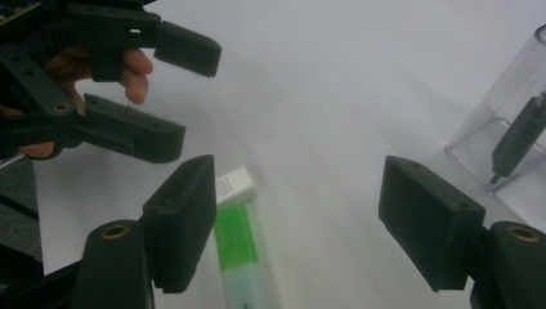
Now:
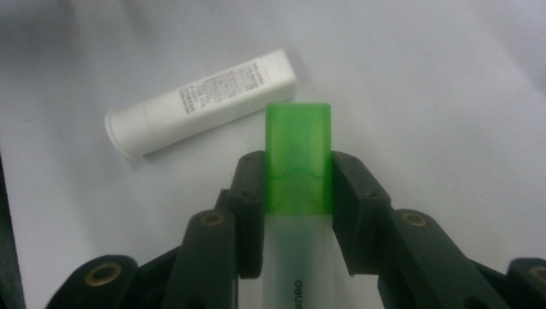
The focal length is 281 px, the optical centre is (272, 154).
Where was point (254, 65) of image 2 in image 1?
[226, 178]
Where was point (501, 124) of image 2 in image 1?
hidden
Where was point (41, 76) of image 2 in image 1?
[79, 196]
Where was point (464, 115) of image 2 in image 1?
[371, 196]
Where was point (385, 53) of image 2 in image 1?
[315, 160]
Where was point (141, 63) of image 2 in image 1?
[150, 181]
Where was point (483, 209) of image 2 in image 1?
[392, 262]
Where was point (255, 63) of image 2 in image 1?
[227, 177]
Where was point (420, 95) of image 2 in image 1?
[341, 186]
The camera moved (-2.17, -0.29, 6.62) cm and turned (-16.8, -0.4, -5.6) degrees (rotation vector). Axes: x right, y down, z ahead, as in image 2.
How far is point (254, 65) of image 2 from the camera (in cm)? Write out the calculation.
Same point in image 1: (226, 178)
Lens distortion: small
With the camera's turn undone = (226, 178) rotated by (16.8, 0.4, 5.6) degrees = (229, 90)
Parallax in x = 229 - 254 = -25 px
Pixels from centre = 229 - 272 = -43 px
Depth = (focal length * move right - pixels from centre * move ahead) / parallax = (281 * (-2.17) - (-43) * 6.62) / (-25) = (-609.77 - (-284.66)) / (-25) = -325.11 / (-25) = 13.0 cm
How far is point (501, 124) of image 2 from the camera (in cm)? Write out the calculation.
Same point in image 1: hidden, so can't triangulate
Depth ≈ 13.4 cm
